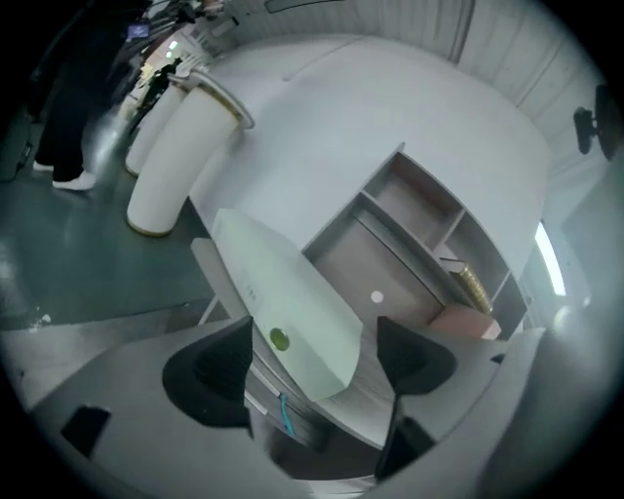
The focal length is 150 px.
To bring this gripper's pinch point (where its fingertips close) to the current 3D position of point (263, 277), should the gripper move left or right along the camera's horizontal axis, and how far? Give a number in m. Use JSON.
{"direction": "left", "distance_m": 0.071}

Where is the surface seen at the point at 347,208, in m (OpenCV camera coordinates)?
(0.114, -0.140, 0.480)

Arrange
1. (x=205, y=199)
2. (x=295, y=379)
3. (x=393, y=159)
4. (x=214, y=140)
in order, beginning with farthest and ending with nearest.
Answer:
(x=205, y=199) → (x=214, y=140) → (x=393, y=159) → (x=295, y=379)

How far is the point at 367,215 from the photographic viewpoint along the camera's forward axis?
1.803 ft

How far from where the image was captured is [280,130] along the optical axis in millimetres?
707

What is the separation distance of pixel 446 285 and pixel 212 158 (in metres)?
1.521

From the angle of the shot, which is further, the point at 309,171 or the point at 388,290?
the point at 309,171

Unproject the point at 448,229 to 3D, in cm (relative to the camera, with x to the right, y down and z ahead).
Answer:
(43.5, -6.5, 37.9)

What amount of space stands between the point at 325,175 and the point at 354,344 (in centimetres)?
64.1

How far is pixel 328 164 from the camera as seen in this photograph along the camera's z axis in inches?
24.54

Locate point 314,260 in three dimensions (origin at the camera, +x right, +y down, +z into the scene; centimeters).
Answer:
(0.2, 4.7, 60.9)

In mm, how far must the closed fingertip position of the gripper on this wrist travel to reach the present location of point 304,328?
55

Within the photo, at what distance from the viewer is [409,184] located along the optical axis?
1.682ft

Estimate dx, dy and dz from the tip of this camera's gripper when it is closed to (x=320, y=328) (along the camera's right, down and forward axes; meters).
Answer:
(0.000, 0.046, 0.061)

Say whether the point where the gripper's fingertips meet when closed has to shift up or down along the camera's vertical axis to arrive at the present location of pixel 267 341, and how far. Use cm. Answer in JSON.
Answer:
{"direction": "down", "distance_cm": 5.8}

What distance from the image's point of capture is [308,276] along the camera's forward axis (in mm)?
304

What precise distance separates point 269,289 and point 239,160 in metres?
0.940

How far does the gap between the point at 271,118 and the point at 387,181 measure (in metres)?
0.820

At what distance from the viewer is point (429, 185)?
0.424 meters

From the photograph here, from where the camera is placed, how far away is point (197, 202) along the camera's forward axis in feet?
2.781

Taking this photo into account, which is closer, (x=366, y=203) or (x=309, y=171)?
(x=366, y=203)

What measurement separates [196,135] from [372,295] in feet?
3.221

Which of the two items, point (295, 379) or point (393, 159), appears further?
point (393, 159)

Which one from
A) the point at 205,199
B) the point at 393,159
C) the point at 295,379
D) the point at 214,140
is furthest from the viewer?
the point at 205,199

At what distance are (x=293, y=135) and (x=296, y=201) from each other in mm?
399

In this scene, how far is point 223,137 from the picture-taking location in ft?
1.747

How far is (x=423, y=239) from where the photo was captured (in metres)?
0.500
